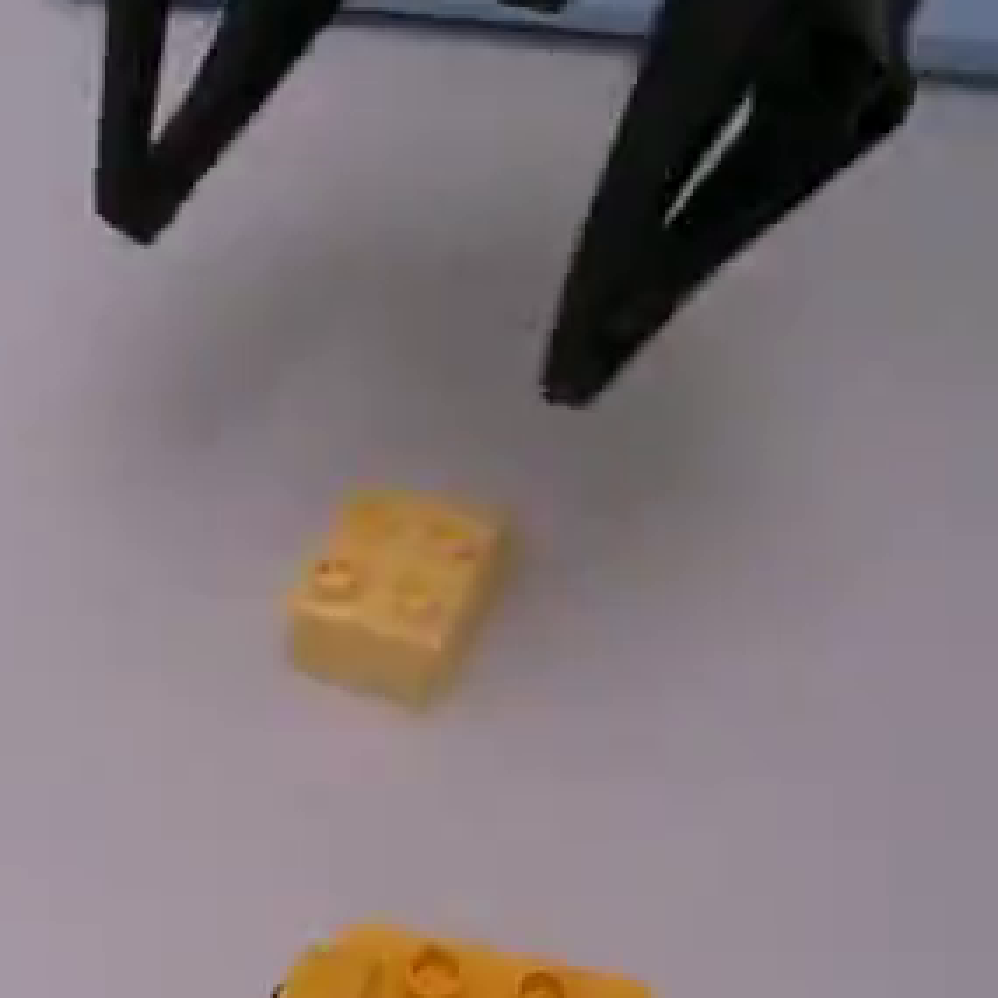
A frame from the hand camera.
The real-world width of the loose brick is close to thirty-five millimetres.
